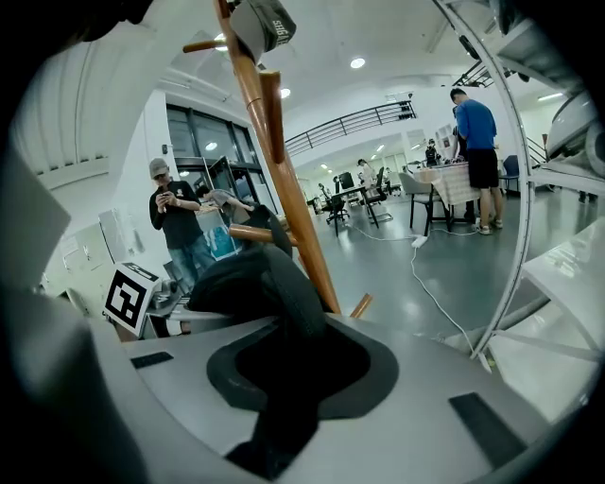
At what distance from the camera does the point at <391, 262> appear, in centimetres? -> about 130.0 centimetres
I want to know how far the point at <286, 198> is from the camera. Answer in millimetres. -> about 173 millimetres
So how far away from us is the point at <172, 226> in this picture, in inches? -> about 38.3 inches
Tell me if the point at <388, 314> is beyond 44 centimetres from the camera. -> yes
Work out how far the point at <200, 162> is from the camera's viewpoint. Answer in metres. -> about 2.661 metres
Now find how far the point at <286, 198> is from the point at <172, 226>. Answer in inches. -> about 54.6 inches
